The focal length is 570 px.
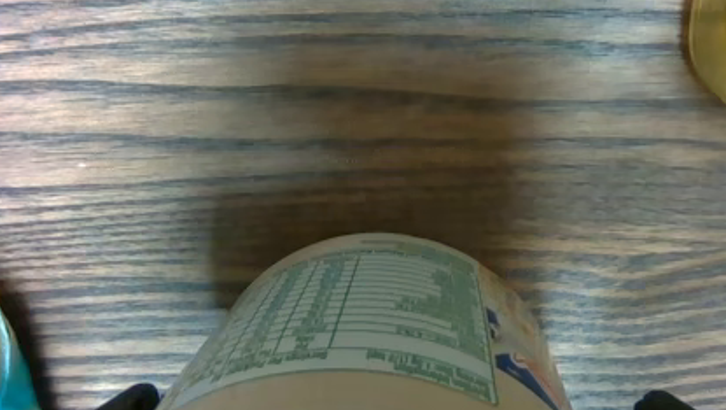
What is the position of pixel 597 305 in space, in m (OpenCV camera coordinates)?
(0.047, 0.020, 0.110)

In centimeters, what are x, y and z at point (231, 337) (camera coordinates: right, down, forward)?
(-1.8, 1.9, 8.2)

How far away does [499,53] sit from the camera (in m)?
0.099

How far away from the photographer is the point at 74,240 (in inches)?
4.65

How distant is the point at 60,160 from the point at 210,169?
1.14 inches

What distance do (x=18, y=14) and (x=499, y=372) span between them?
0.102 m

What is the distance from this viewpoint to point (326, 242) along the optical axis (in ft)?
0.360

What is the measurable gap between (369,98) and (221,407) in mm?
60

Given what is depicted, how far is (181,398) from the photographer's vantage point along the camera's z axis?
70mm

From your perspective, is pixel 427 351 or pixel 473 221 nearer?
pixel 427 351

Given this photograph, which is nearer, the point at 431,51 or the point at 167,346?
the point at 431,51

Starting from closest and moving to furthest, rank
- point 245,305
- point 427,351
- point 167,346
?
1. point 427,351
2. point 245,305
3. point 167,346

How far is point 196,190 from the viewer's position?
0.112 metres

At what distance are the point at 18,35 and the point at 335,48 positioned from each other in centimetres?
5.7

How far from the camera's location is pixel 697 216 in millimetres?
102

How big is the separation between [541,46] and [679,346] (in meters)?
0.067

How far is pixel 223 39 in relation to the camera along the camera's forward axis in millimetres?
104

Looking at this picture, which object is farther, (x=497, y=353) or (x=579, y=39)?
(x=579, y=39)

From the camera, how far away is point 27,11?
10.6 cm

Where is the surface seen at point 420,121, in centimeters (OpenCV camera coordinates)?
(1.1, -1.5, 10.4)

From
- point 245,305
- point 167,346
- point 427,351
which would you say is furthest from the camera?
point 167,346

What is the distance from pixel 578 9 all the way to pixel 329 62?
0.146 feet

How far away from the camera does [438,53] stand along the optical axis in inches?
3.94
